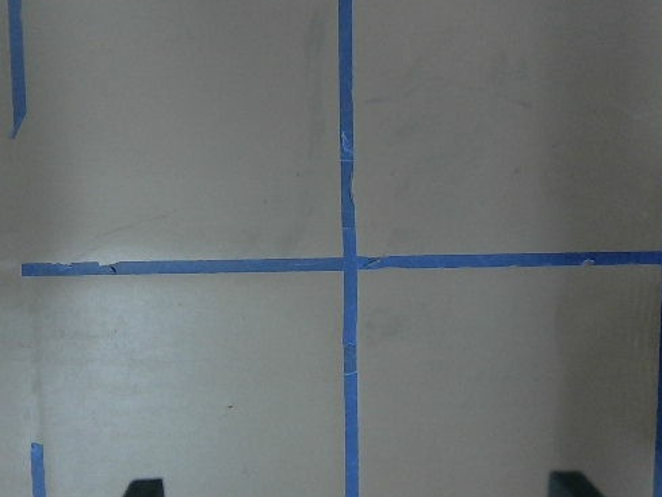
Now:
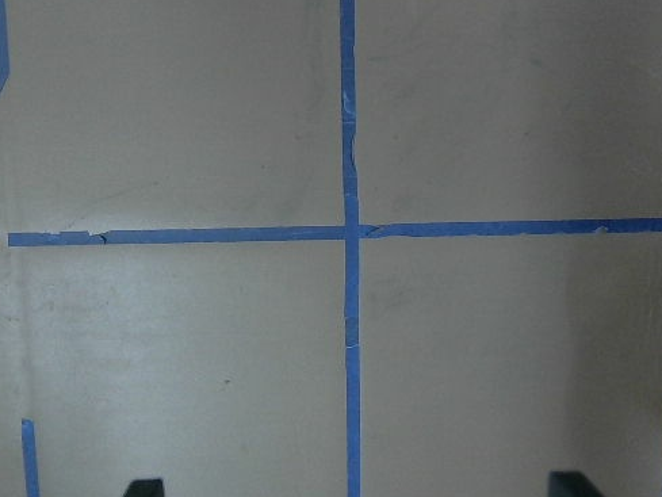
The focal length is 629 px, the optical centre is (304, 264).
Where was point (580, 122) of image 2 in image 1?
[566, 160]
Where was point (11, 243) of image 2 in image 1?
[25, 273]
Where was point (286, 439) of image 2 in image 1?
[286, 463]
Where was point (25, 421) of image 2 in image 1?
[34, 445]
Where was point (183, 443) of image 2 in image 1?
[187, 466]
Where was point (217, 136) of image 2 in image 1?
[222, 172]
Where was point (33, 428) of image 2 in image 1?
[42, 452]
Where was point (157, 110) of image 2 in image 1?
[166, 148]
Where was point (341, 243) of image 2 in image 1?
[340, 274]
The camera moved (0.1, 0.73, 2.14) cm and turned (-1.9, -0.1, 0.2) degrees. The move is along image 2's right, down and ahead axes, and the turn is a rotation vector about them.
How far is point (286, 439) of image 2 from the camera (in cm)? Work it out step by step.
Match in image 1: (286, 463)
Lens distortion: small
With the camera's turn undone = (286, 463) rotated by (1.9, 0.1, -0.2) degrees = (288, 440)
Disparity in x = 288 − 286 = 2 px, too small to triangulate
Depth by eye ≈ 47.8 cm
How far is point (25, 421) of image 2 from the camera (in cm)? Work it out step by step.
Match in image 1: (34, 445)
Lens distortion: small
With the camera's turn undone = (34, 445) rotated by (1.9, 0.1, -0.2) degrees = (38, 423)
Disparity in x = 38 − 25 = 13 px
Pixels from centre = 38 − 304 = -266 px
Depth = (focal length × move right − pixels from centre × move ahead) / disparity = (629 × 0.1 − (-266) × 2.14) / 13 = (62.9 − (-569.24)) / 13 = 632.14 / 13 = 48.6 cm
